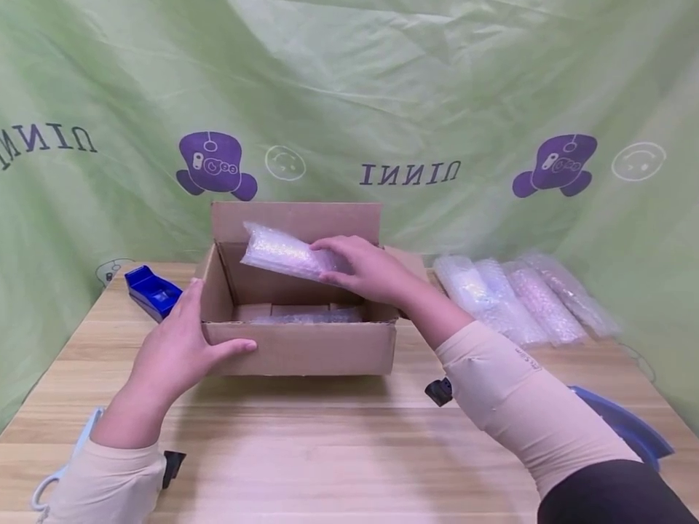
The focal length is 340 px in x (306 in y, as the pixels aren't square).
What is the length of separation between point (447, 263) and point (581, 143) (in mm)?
327

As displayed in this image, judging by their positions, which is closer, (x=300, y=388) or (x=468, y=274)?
(x=300, y=388)

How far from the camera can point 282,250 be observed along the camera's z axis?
0.46 meters

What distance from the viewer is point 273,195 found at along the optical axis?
23.86 inches

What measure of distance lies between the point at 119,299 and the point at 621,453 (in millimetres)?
770

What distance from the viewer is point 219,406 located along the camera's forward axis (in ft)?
1.64

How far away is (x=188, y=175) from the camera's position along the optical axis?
21.86 inches

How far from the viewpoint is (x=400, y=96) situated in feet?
1.58

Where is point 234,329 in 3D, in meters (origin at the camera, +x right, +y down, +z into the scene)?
(-0.150, 0.097, 0.427)

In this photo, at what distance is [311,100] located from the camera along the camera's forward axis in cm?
47.5

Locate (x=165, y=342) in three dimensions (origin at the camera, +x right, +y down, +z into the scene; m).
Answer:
(-0.204, 0.100, 0.360)

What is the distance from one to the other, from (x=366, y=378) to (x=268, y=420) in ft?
0.57

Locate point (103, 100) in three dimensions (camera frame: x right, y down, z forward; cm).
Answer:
(-36.7, -26.6, 47.6)

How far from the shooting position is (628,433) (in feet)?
1.53

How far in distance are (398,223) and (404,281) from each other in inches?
11.46

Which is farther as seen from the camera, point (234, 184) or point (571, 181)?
point (571, 181)

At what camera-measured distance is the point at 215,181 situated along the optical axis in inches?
22.41

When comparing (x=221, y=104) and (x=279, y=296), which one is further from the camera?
(x=279, y=296)

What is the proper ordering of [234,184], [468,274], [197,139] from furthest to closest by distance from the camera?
[468,274] → [234,184] → [197,139]

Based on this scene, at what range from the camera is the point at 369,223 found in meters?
0.54

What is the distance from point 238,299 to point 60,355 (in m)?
0.31

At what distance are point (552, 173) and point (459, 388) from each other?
506 mm

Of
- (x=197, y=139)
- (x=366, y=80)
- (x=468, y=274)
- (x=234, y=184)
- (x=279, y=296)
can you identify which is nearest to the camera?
(x=366, y=80)
